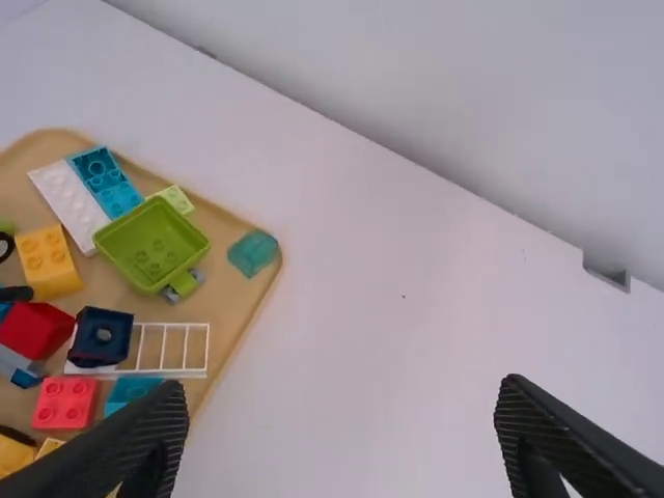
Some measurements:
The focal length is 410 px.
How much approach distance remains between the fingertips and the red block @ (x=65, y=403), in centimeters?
12.8 cm from the fingertips.
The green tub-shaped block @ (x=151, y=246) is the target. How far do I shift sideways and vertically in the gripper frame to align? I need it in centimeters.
It's 15.8 cm left and 7.0 cm down.
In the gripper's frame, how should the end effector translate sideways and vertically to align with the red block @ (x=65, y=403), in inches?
The in-plane displacement from the gripper axis to the red block @ (x=65, y=403) amounts to 7.3 in left and 5.4 in down.
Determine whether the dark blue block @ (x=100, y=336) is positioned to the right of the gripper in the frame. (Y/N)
N
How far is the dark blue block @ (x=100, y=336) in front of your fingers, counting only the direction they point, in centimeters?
Estimated 14.9 cm.
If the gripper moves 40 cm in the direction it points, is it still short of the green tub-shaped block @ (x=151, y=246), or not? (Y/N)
N
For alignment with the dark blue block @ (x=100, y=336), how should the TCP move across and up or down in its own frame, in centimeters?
Move the gripper 16.3 cm left and 9.7 cm down.
